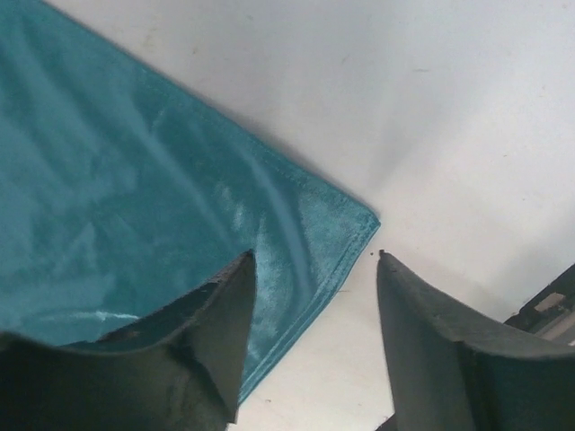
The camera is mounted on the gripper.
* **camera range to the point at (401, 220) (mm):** 174
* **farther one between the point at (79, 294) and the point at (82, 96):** point at (79, 294)
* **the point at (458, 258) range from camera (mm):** 174
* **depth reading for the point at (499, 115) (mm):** 140
